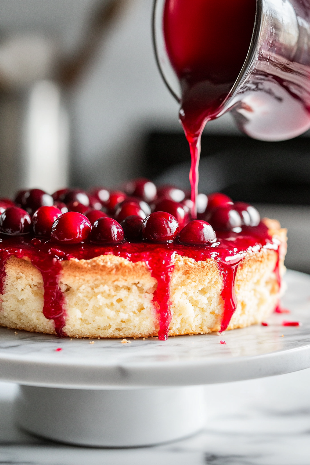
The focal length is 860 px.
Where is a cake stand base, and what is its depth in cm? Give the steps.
Location: (112, 415)
Endpoints: (16, 415), (204, 415)
Size in the image = 204 - 16 = 188 px
Physical size ≈ 8.6 cm
Distance from the camera = focal length * physical size / size in the image = 860 * 8.6 / 188 = 39.3 cm
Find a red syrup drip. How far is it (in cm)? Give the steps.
Location: (163, 288)
Endpoints: (160, 250), (164, 340)
Size in the image = sqrt((164 - 160)^2 + (340 - 250)^2) = 90 px
Physical size ≈ 4.1 cm
Distance from the camera = focal length * physical size / size in the image = 860 * 4.1 / 90 = 39.2 cm
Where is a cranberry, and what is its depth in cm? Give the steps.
Location: (71, 228)
Endpoints: (51, 232), (91, 225)
Size in the image = sqrt((91 - 51)^2 + (232 - 225)^2) = 41 px
Physical size ≈ 1.9 cm
Distance from the camera = focal length * physical size / size in the image = 860 * 1.9 / 41 = 39.9 cm
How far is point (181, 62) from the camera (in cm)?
45.3
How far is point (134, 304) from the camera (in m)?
0.390
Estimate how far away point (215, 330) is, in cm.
40.3
